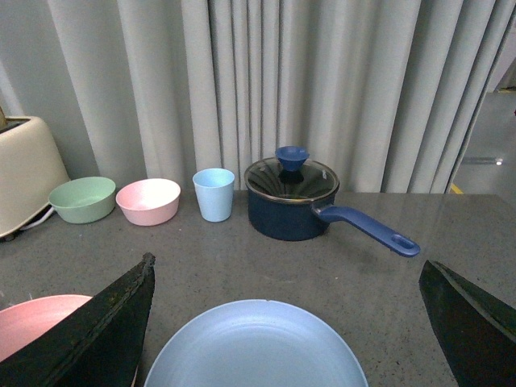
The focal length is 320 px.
(1) Please report the left/right offset of the pale round shallow plate at <250, 343> from the gripper. (in cm)
Solution: left: 1.8
(2) Along the approach direction, how far must the gripper still advance to reach the pale round shallow plate at <250, 343>, in cm?
Solution: 16.5
